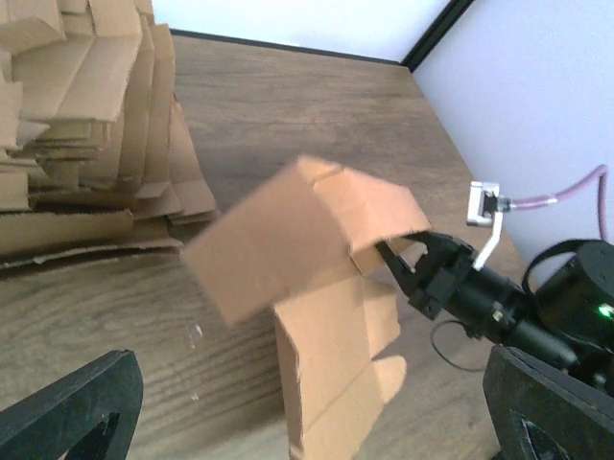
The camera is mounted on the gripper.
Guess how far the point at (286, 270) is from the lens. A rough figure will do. around 19 centimeters
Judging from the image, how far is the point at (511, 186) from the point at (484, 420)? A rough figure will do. around 47 centimeters
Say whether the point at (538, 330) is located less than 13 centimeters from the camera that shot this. no
